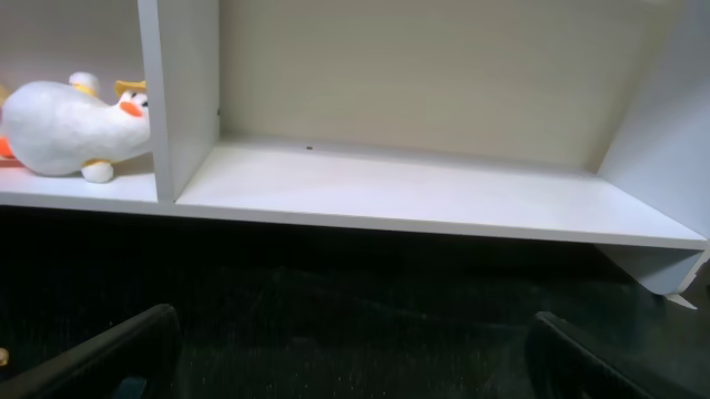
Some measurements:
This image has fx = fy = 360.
1. Could you tell me how far to the left or right the white plush duck located at (72, 128) is from the fingers in cm?
23.0 to the left
2. Need depth of the white plush duck located at (72, 128) from the camera. Report lengths in cm.
29.1
